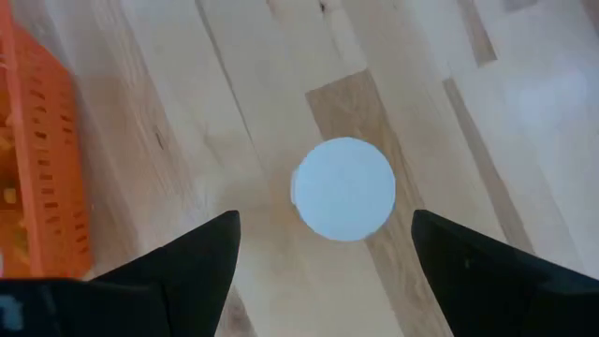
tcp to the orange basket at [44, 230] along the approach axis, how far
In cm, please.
2.3
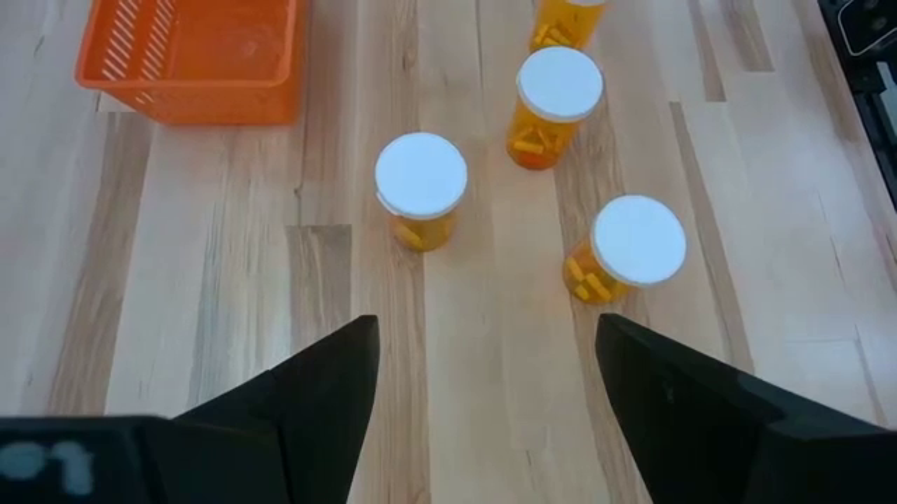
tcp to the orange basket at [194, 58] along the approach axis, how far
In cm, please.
24.0
